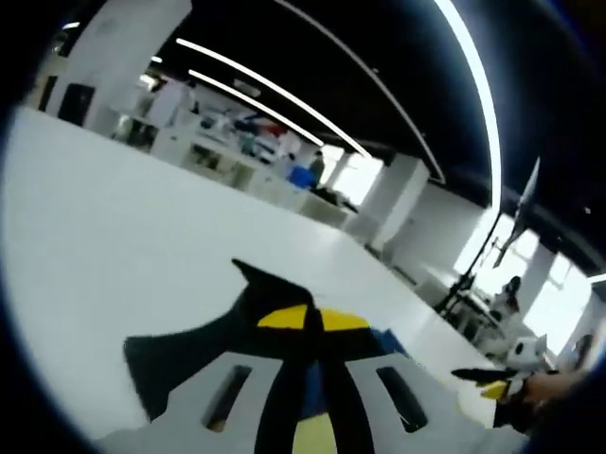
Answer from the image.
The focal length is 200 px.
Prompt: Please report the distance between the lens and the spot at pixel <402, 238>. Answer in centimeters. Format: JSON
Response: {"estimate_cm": 466}

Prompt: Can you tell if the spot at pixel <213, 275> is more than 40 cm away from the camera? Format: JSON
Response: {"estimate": false}

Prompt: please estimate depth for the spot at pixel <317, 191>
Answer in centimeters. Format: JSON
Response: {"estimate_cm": 287}

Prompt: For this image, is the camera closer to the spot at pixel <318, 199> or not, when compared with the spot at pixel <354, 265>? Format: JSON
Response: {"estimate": false}

